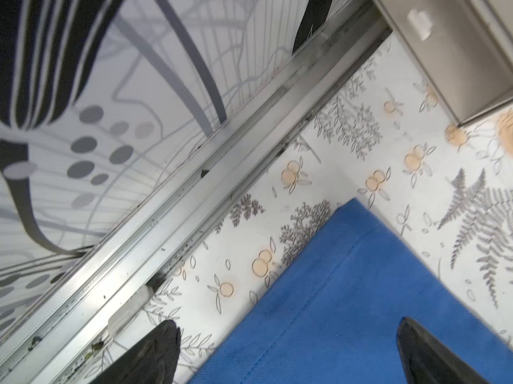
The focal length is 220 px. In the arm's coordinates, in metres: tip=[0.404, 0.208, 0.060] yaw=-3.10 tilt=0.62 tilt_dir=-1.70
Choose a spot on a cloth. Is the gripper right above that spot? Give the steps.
Cloth: pixel (313, 343)
Going straight down, the gripper lands at: (272, 295)
Gap right in the picture ~ 0.027 m
Gap up in the picture ~ -0.029 m
Picture right, in the arm's axes = (cos(yaw), sin(yaw)) = (cos(-3.10), sin(-3.10)) = (-0.999, -0.042)
Picture up, in the arm's axes = (-sin(yaw), cos(yaw)) = (0.042, -0.999)
Move = gap right * picture right + gap up * picture up = 0.027 * (-0.999, -0.042) + (-0.029) * (0.042, -0.999) = (-0.028, 0.028) m
New position = tip + move = (0.404, 0.208) + (-0.028, 0.028) = (0.376, 0.236) m
Distance to move = sqrt((-0.028)**2 + 0.028**2) = 0.040 m
Lined up (within 0.02 m)? 0.040 >= 0.02, so no
